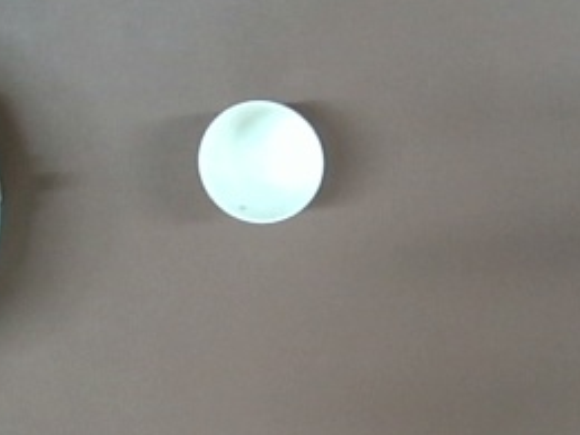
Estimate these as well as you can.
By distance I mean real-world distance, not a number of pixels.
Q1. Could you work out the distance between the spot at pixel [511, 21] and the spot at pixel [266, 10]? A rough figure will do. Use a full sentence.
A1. The direct distance between the spot at pixel [511, 21] and the spot at pixel [266, 10] works out to 7 in.

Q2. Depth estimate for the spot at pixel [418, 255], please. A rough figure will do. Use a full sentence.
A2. The estimated depth of the spot at pixel [418, 255] from the camera is 25 in.

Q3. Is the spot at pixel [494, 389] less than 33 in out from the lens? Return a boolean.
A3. True

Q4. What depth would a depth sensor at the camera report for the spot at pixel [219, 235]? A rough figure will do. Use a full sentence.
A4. In this image, the depth of the spot at pixel [219, 235] is roughly 25 in.

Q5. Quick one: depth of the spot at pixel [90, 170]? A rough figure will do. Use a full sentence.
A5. Along the camera's viewing axis, the spot at pixel [90, 170] is 25 in out.

